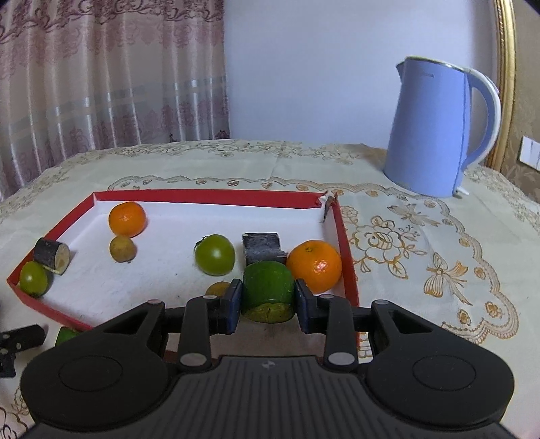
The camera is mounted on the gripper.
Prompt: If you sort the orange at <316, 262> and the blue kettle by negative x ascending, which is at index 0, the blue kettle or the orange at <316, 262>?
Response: the blue kettle

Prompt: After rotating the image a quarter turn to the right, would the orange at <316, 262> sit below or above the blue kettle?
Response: above

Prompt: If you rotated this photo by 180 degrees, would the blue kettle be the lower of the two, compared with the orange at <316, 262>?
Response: yes

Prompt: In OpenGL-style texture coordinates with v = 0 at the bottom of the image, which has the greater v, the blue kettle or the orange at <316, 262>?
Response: the blue kettle

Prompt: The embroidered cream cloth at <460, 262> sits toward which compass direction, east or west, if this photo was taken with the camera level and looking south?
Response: west

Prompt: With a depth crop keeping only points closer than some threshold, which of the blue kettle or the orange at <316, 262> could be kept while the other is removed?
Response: the orange

